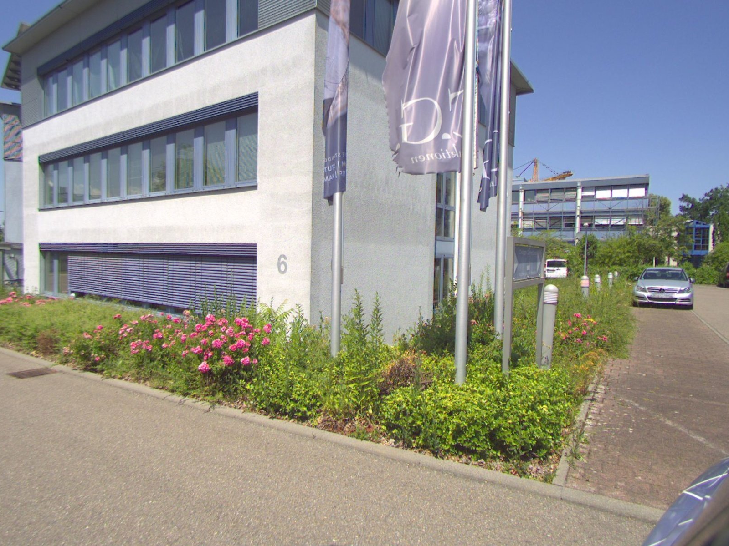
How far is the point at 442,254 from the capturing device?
14376 mm

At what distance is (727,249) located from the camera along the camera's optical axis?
4629cm

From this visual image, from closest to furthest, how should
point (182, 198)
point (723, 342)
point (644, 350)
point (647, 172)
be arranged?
point (644, 350) < point (723, 342) < point (182, 198) < point (647, 172)

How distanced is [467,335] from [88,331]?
5.76 m

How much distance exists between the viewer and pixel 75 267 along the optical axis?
15049mm

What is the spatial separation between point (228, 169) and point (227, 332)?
6598mm

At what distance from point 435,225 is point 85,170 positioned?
11.7 m

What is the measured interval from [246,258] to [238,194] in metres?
1.40

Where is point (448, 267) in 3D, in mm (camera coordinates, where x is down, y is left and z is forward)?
(-166, -2837, 15606)

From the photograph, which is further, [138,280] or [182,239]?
[138,280]

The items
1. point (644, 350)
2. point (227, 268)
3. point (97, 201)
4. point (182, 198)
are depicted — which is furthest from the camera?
point (97, 201)

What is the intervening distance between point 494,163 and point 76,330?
6686 mm

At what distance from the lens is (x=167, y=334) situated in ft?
22.5

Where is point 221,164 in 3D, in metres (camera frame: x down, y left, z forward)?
(-2.58, 3.54, 10.92)

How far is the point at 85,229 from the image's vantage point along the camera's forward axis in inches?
567

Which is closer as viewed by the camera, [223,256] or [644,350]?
[644,350]

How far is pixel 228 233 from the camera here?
10401 millimetres

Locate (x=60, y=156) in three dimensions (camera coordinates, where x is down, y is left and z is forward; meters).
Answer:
(-4.01, 10.88, 15.48)

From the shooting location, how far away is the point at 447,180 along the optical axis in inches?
591

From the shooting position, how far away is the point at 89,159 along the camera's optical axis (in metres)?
14.5

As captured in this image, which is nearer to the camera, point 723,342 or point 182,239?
point 723,342

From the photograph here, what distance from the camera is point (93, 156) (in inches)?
565

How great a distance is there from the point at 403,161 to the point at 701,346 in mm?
6985
